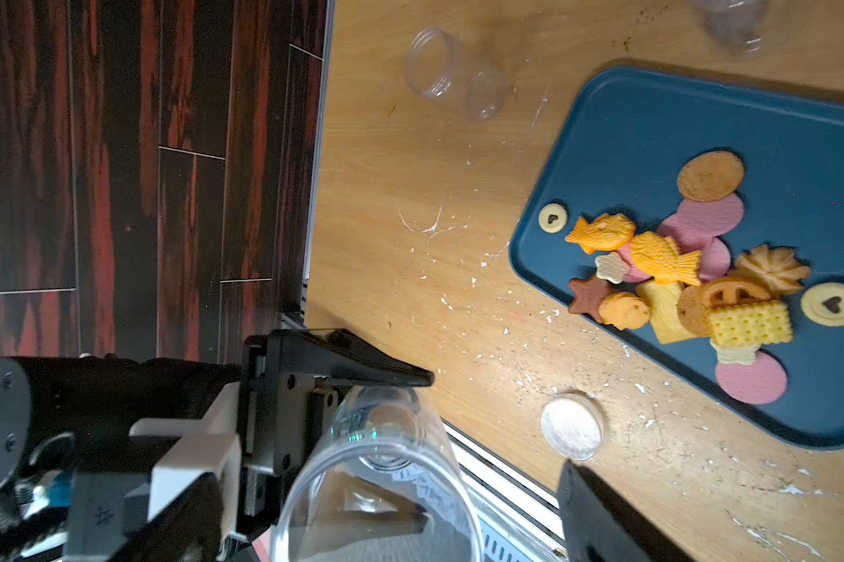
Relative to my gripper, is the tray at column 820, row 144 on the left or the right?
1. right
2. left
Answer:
1. right
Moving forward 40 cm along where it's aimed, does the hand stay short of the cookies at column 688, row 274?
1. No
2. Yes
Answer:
1. No
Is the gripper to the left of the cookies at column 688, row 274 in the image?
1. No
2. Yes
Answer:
2. Yes
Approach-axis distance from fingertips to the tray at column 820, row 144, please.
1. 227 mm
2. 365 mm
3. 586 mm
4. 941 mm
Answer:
1. 227 mm
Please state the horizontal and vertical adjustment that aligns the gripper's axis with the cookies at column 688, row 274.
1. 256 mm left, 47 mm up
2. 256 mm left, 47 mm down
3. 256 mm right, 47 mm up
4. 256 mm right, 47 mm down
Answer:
4. 256 mm right, 47 mm down
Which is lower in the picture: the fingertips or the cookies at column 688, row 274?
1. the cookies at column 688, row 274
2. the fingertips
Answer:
2. the fingertips
